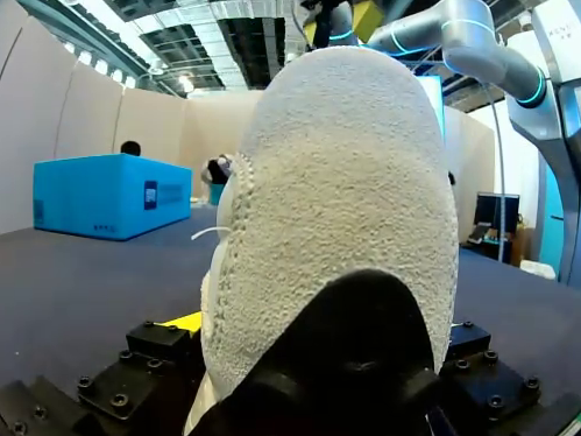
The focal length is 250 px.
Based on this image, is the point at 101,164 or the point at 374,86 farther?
the point at 101,164

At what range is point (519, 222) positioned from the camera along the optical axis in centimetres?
181.3

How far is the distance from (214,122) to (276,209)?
2.69m

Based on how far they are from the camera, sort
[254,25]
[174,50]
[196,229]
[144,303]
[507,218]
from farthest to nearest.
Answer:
[174,50] → [254,25] → [507,218] → [196,229] → [144,303]

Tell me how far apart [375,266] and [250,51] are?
239.57 inches

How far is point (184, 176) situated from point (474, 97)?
5.04 meters

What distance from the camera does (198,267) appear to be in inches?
10.49

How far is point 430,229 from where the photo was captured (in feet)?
0.20

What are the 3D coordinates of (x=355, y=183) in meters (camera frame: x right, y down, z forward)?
(0.016, -0.009, 0.060)

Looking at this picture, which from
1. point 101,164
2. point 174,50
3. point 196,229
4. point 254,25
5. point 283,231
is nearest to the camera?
point 283,231

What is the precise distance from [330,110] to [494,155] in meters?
3.43

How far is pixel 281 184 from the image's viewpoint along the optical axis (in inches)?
2.46

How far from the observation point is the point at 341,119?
6.3 centimetres

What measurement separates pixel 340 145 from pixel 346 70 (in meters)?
0.03

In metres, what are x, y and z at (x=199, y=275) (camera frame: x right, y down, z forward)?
(-0.095, 0.060, 0.241)

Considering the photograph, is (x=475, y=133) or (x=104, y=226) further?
(x=475, y=133)

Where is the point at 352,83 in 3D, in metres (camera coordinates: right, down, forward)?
(0.018, -0.040, 0.064)

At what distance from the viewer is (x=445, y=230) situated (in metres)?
0.06

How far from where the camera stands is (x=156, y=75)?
4.67 metres

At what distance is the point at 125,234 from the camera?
1.122 ft

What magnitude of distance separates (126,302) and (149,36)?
19.751 feet

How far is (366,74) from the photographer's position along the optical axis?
6.4 cm
